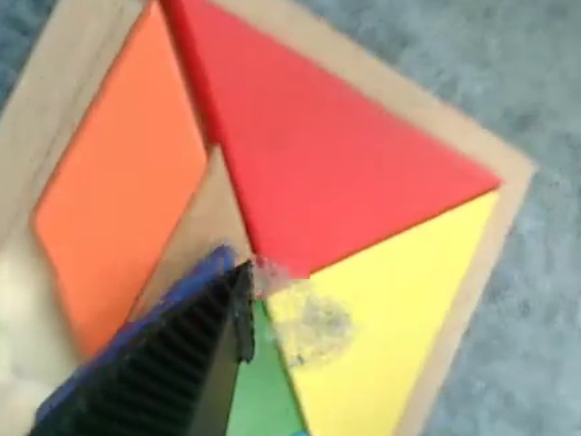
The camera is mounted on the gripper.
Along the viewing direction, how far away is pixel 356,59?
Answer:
135mm from the camera.
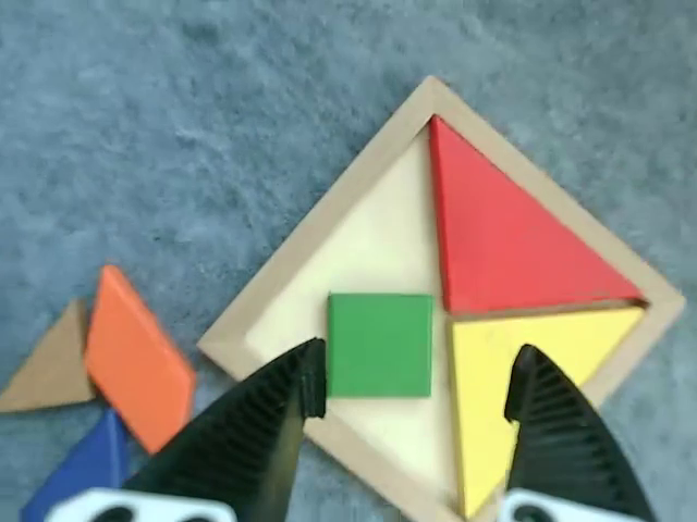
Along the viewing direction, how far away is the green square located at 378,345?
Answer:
163mm from the camera.
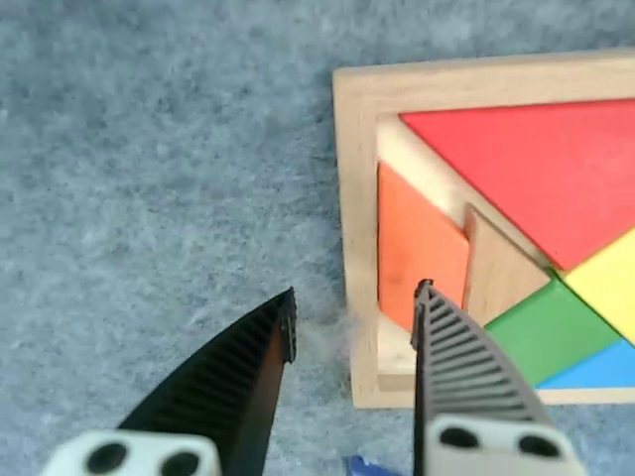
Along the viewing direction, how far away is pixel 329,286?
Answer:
147mm from the camera.
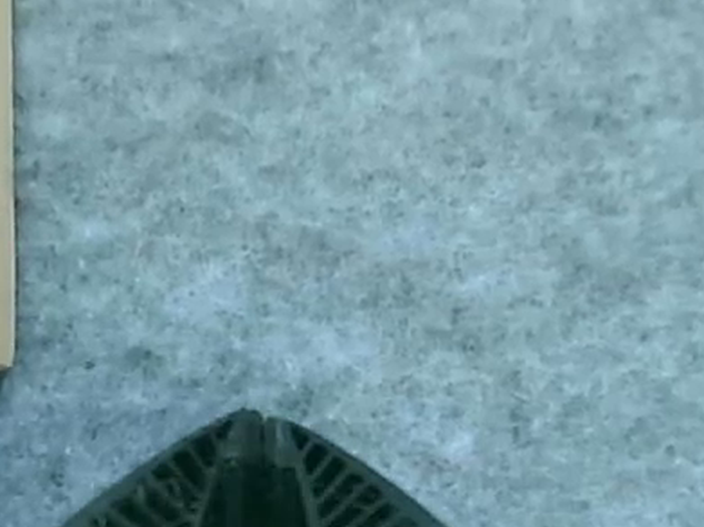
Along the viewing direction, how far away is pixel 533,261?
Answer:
147mm from the camera.
